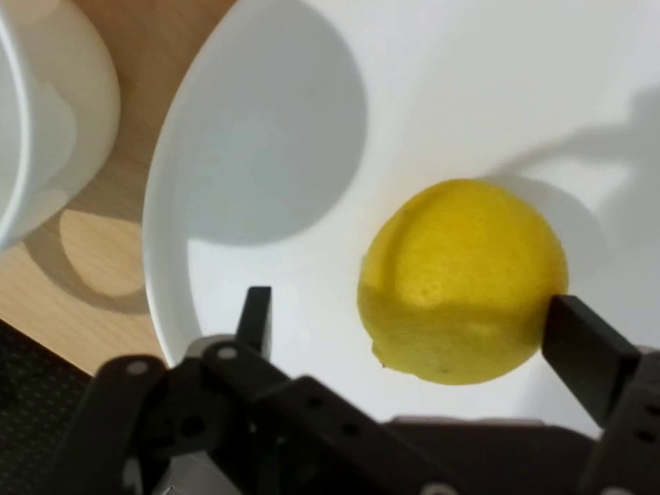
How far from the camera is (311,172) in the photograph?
0.640 ft

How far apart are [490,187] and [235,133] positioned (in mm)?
93

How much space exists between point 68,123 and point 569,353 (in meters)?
0.148

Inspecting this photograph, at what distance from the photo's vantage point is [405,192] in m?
0.203

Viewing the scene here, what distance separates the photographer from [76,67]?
5.23 inches

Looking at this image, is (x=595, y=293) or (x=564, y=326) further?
(x=595, y=293)

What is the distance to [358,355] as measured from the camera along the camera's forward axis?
0.728ft

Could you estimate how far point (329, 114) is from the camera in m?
0.189

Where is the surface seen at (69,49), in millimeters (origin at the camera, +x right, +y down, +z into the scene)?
(-67, -51, 130)

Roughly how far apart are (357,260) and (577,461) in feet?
0.426

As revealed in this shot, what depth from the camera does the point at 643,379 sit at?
10.9 centimetres

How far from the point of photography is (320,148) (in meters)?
0.193

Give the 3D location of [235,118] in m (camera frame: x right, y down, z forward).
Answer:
(-0.034, -0.047, 0.183)

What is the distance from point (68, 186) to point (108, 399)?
0.075m

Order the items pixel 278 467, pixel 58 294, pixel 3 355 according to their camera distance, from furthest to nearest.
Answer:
pixel 3 355 → pixel 58 294 → pixel 278 467

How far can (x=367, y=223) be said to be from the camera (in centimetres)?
20.5

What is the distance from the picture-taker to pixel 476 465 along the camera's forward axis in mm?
85

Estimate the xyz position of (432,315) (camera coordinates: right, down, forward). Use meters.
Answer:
(0.032, 0.021, 0.160)

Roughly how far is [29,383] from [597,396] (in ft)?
3.640

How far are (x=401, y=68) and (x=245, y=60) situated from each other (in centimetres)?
5.7

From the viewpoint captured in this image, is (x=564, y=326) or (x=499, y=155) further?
(x=499, y=155)

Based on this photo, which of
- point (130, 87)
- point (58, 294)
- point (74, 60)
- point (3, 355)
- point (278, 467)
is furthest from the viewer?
point (3, 355)

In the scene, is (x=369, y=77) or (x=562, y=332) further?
(x=369, y=77)
